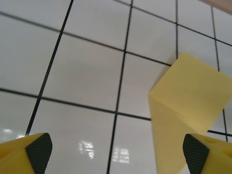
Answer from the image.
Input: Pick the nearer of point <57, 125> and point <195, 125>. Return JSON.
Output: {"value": "point <57, 125>"}
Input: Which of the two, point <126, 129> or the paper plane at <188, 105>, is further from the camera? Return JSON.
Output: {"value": "paper plane at <188, 105>"}
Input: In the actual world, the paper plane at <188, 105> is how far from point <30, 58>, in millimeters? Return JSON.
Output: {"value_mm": 239}
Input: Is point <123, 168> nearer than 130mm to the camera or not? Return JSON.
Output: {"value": false}
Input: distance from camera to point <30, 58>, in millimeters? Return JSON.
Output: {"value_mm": 185}
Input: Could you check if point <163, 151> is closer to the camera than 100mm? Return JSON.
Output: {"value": false}
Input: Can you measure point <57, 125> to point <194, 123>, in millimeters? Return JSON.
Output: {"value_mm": 201}
